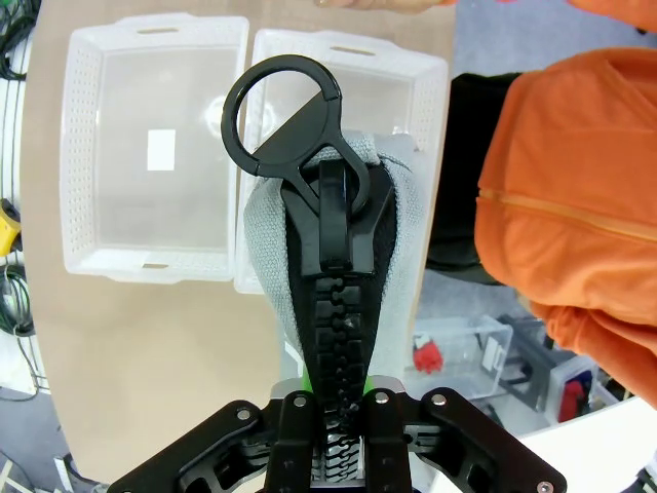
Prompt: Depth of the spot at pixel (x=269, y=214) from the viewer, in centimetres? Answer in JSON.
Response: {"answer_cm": 10.7}

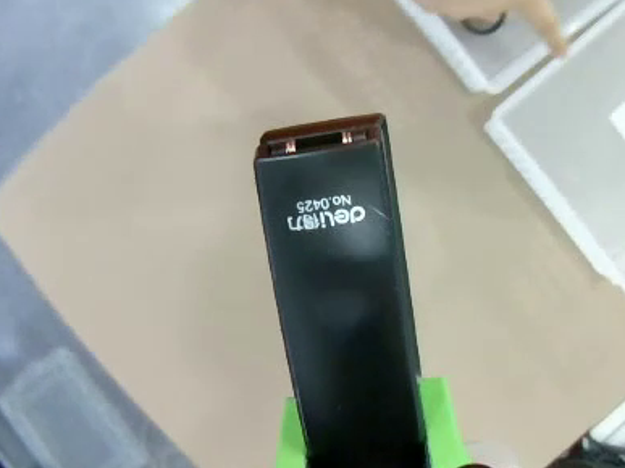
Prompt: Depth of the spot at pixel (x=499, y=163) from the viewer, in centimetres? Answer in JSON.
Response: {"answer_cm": 53.8}

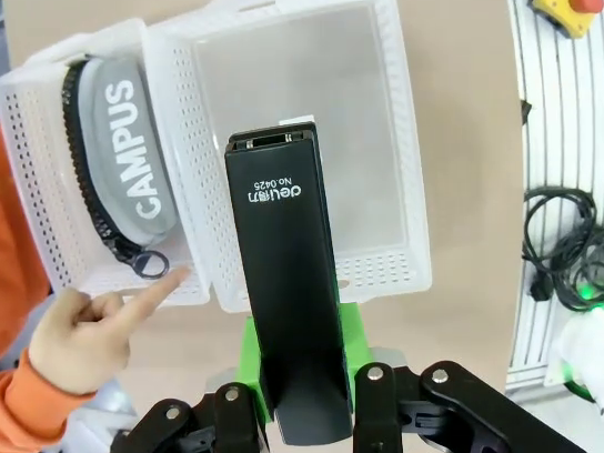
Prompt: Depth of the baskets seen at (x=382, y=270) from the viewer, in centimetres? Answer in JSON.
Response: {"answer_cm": 41.1}

